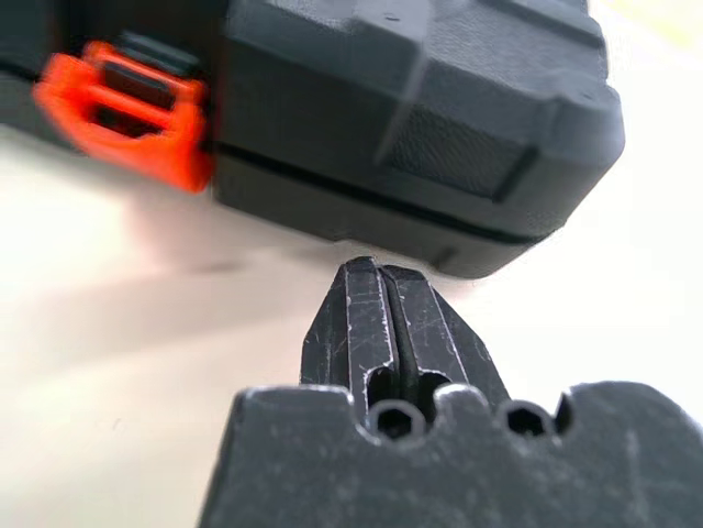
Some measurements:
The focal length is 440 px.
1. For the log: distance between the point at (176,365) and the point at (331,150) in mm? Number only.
64
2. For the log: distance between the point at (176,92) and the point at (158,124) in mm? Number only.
8
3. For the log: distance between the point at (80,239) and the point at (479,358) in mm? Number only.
104
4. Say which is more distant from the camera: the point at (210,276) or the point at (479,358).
point at (210,276)
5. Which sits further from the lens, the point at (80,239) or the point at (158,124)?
point at (80,239)
